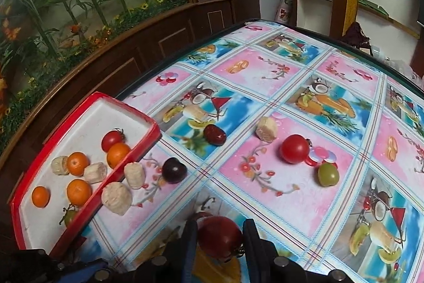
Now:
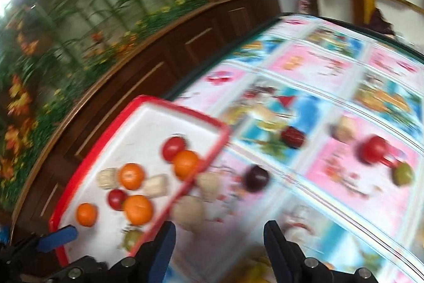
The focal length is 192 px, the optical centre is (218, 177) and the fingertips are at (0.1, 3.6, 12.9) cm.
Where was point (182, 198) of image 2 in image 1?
[111, 184]
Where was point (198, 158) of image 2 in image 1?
[129, 150]
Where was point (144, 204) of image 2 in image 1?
[82, 187]
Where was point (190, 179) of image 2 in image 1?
[119, 168]
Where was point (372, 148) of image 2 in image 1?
[293, 148]
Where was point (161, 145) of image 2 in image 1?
[103, 137]
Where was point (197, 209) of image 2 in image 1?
[122, 194]
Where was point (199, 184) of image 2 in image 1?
[126, 172]
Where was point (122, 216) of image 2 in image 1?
[66, 198]
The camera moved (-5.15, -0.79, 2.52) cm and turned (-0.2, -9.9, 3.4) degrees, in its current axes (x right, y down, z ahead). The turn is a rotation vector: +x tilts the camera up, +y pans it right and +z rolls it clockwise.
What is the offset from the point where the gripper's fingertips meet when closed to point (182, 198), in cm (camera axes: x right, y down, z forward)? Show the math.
Match in image 1: (111, 184)
Lens distortion: too large to triangulate
Depth: about 18.7 cm
Right of the camera = (x - centre x) * depth / focal length = (182 - 218) * 18.7 / 192 = -3.5 cm
Down from the camera = (y - centre y) * depth / focal length = (198 - 177) * 18.7 / 192 = 2.0 cm
Offset = (right, down, depth) - fingertips = (-3.5, 2.0, 18.7) - (0.1, 3.6, 12.9) = (-3.6, -1.6, 5.8) cm
Between the fingers? no
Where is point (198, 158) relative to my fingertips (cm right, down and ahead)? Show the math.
Match in image 1: (129, 150)
Lens distortion: too large to triangulate
Depth: about 20.1 cm
Right of the camera = (x - centre x) * depth / focal length = (198 - 218) * 20.1 / 192 = -2.1 cm
Down from the camera = (y - centre y) * depth / focal length = (158 - 177) * 20.1 / 192 = -2.0 cm
Offset = (right, down, depth) - fingertips = (-2.1, -2.0, 20.1) - (0.1, 3.6, 12.9) = (-2.2, -5.6, 7.2) cm
Between the fingers? no
